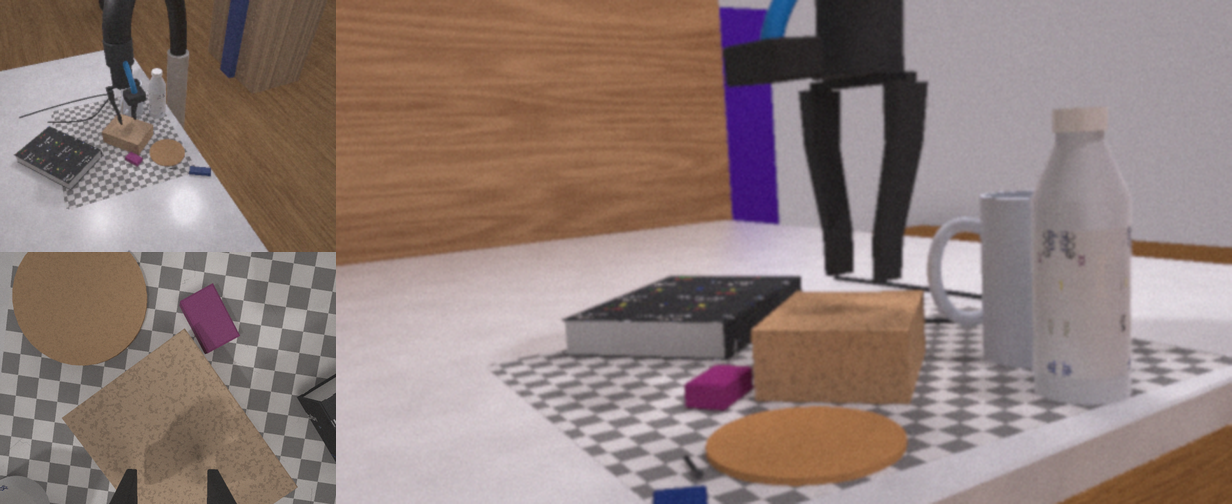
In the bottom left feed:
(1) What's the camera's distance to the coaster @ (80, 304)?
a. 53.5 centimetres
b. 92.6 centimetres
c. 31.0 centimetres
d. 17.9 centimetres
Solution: d
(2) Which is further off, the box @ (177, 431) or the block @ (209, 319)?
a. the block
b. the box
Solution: a
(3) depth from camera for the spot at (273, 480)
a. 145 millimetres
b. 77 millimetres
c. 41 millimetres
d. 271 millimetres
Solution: a
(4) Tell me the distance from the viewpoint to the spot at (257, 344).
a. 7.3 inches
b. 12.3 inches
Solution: a
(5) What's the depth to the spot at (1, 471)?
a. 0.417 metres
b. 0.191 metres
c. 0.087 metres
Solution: b
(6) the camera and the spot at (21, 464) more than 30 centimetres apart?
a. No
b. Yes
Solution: a
